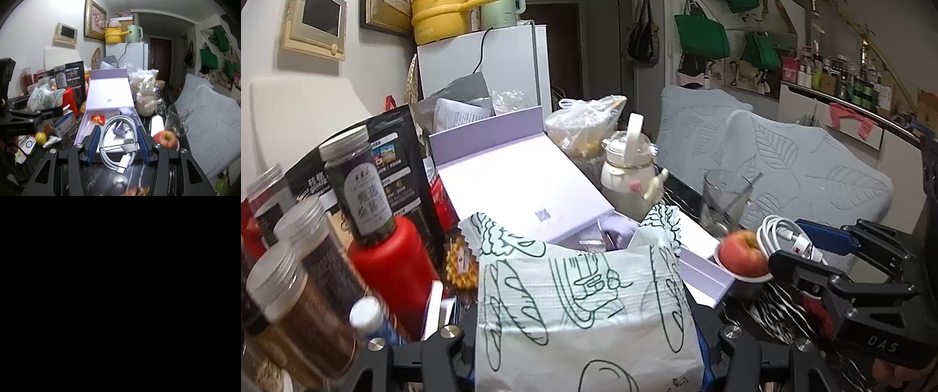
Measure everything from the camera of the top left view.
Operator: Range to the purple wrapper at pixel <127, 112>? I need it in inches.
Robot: The purple wrapper at pixel <127, 112> sits about 13.5 in away.
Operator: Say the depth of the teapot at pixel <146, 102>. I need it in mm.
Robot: Estimated at 394 mm.
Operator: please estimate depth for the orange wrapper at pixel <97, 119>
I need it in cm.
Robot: Maybe 38.6 cm.
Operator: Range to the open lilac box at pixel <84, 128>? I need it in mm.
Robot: Depth: 336 mm.
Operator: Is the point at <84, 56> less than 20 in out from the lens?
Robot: nope
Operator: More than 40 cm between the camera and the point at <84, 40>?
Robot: yep
